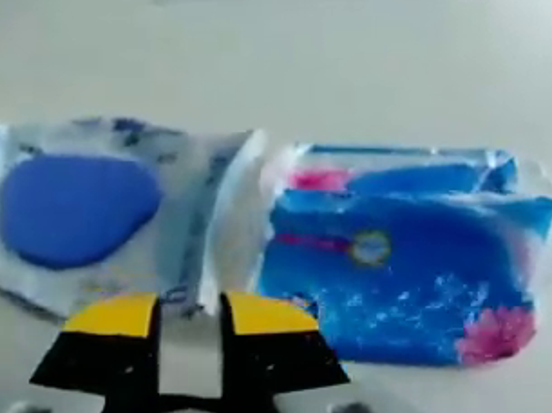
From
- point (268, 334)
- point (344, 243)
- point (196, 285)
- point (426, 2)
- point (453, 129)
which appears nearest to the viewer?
point (268, 334)

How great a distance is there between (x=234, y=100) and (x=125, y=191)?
3.64 inches

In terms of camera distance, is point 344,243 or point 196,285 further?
point 344,243

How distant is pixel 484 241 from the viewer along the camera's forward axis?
0.148 m

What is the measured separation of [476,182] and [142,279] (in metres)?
0.169

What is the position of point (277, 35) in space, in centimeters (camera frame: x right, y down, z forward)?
(0.5, -12.8, 27.3)

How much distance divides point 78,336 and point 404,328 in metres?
0.124

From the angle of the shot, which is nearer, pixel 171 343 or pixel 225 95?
pixel 171 343

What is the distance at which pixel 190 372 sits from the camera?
15.2cm

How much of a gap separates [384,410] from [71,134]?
0.239 m

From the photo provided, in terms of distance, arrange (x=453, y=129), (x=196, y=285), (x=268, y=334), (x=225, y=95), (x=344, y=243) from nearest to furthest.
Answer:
(x=268, y=334) < (x=196, y=285) < (x=344, y=243) < (x=453, y=129) < (x=225, y=95)

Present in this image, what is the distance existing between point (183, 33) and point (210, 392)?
269mm

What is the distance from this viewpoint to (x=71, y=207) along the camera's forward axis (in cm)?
18.8

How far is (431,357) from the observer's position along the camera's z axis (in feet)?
0.474

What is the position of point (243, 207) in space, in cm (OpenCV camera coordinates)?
(-1.3, 0.0, 16.0)

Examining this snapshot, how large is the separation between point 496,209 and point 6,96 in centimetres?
37.2

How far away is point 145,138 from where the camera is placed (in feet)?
0.703

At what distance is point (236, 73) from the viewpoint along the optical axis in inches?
9.97

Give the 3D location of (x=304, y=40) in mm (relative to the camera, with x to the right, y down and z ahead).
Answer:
(25, -119, 266)

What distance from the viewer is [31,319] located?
16.4 centimetres

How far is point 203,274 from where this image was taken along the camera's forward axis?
14.3 cm

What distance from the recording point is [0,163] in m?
0.212

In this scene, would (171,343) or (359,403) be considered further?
(171,343)
